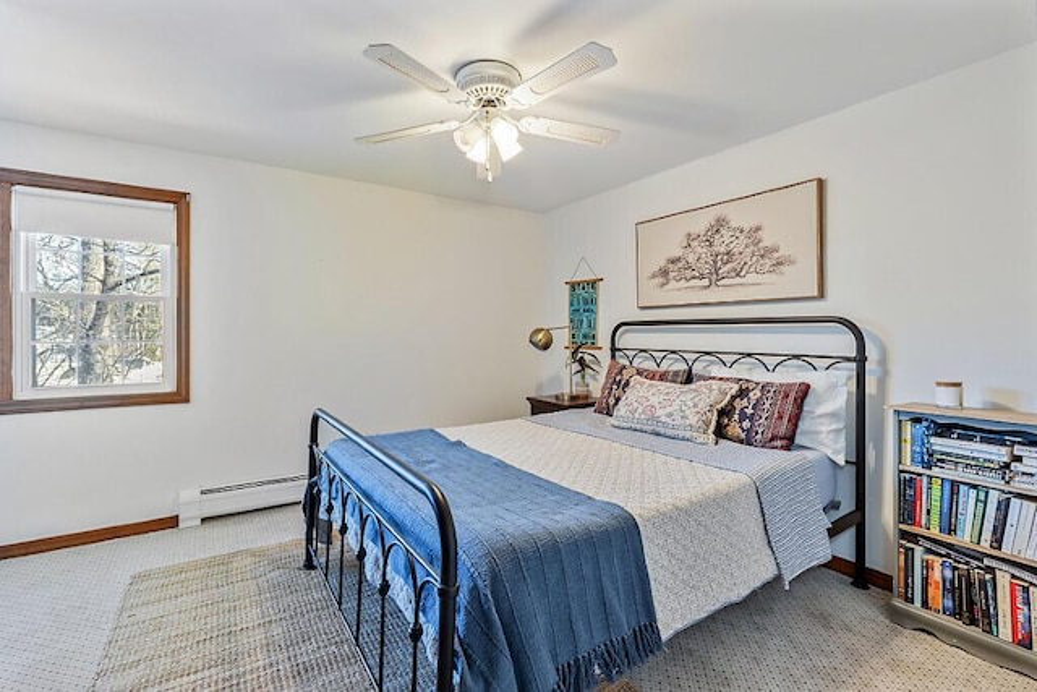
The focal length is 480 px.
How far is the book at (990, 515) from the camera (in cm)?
187.0
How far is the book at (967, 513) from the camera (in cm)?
192.4
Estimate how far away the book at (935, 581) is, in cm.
201.4
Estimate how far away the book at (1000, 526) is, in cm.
184.2
